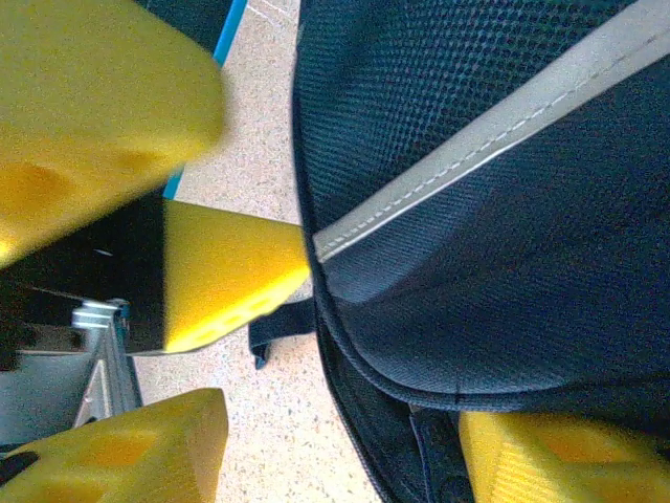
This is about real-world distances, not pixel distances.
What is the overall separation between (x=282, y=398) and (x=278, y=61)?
301 mm

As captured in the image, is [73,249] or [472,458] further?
[73,249]

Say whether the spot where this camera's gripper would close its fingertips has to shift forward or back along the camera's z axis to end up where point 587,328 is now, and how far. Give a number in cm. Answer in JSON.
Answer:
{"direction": "back", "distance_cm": 2.5}

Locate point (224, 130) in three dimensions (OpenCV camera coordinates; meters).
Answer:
(-0.017, -0.019, 0.061)

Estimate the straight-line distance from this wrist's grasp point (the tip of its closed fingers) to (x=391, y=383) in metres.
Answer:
0.013

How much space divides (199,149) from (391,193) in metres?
0.047

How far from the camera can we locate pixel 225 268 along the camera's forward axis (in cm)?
14.6

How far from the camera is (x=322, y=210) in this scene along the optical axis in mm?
114

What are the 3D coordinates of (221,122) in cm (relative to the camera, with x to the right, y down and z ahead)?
(-1.7, -2.0, 6.0)

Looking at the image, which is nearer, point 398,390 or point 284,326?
point 398,390

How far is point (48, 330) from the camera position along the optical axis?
13.3cm

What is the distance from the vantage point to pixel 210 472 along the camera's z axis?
0.275 ft

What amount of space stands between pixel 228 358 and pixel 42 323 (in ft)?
0.709

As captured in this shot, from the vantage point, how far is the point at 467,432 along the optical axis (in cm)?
8.8

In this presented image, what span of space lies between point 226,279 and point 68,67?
102 millimetres

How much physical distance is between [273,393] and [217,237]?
0.165m

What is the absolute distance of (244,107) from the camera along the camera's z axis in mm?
427

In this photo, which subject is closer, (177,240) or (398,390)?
(398,390)

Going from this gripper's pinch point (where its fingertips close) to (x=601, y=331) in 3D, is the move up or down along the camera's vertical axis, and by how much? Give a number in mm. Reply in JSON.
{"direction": "up", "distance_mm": 22}

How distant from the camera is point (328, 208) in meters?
0.112

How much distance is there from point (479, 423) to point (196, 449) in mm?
55

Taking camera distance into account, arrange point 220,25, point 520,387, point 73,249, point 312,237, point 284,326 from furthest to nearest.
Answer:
point 220,25 → point 284,326 → point 73,249 → point 312,237 → point 520,387

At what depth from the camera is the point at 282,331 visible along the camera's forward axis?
0.861ft

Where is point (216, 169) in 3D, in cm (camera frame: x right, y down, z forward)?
(-13.3, -9.5, 45.2)

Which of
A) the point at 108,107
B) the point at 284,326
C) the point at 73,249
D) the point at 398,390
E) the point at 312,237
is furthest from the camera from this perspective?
the point at 284,326

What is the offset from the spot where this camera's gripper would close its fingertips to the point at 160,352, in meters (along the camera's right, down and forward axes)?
(-0.063, 0.000, 0.051)

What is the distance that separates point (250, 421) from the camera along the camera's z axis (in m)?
0.295
